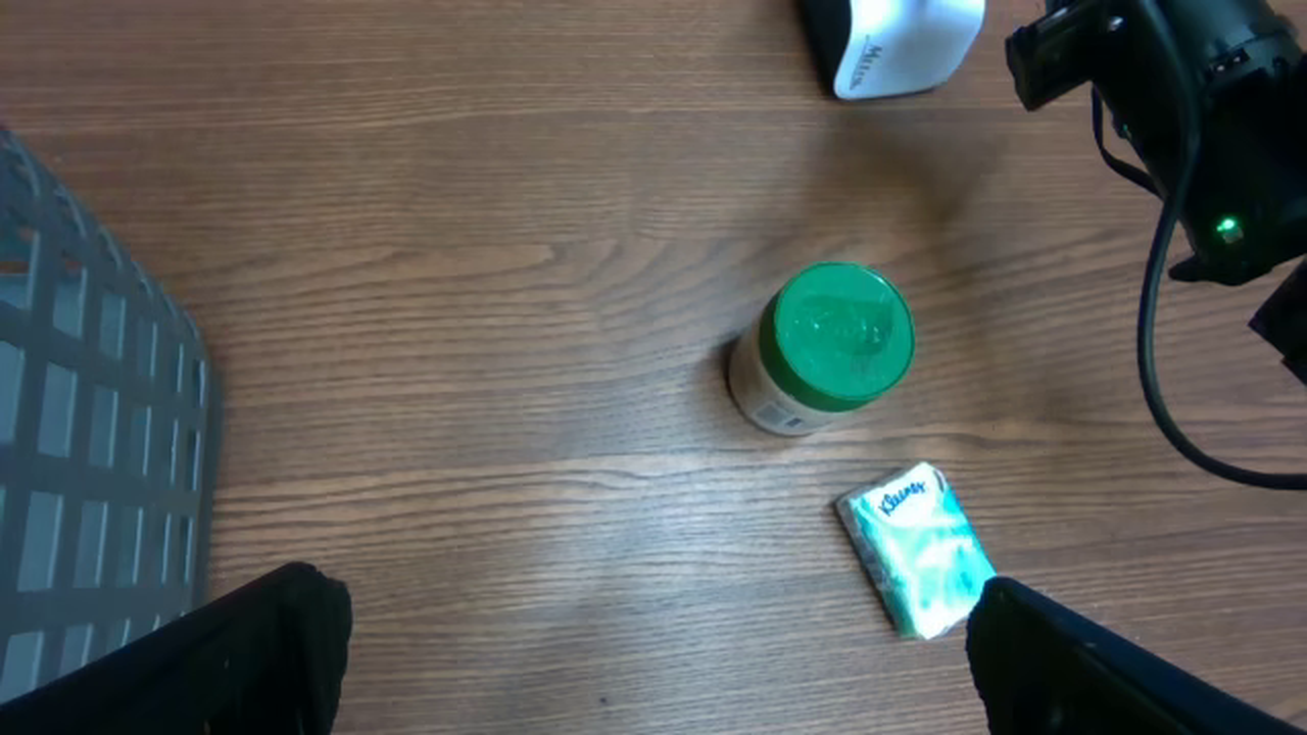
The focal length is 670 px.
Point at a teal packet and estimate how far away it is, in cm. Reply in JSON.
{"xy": [924, 558], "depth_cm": 32.4}
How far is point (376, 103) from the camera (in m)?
0.388
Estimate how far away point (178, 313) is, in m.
0.292
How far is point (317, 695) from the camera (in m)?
0.093
